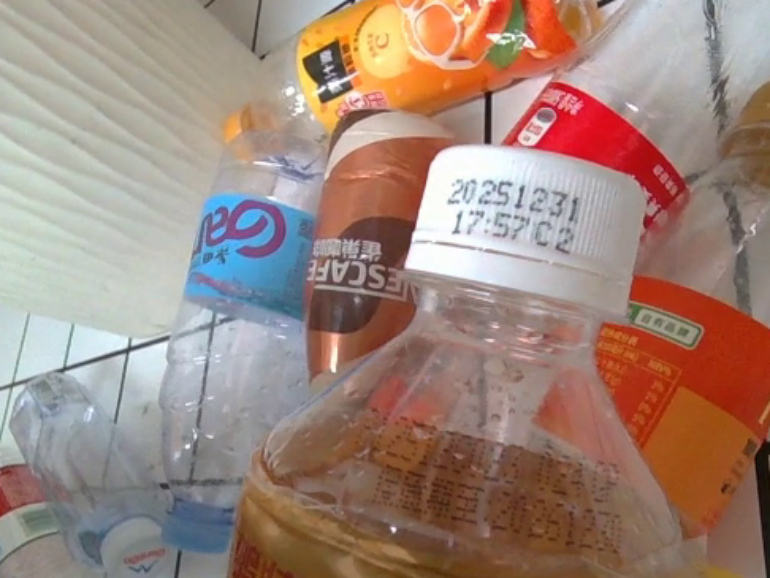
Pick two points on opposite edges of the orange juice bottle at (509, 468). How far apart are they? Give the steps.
True size ≈ 5.1 cm
Edge pixels: (268, 439), (658, 486)
Size in the image = √((658 − 268)² + (486 − 439)²) = 393 px
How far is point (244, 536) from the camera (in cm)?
7.4
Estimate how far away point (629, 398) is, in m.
0.164
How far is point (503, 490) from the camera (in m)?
0.069
